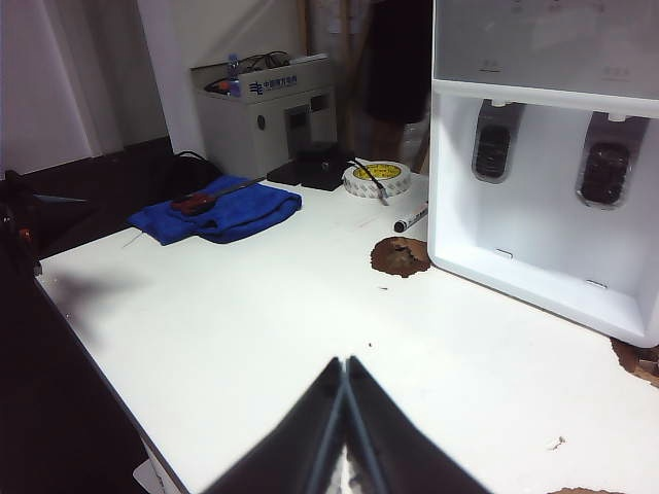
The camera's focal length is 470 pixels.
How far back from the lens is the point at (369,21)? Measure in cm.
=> around 232.4 centimeters
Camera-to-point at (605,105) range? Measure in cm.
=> around 35.7 centimeters
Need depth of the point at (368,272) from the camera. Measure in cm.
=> around 58.1 centimeters
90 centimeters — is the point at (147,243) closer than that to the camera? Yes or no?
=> yes
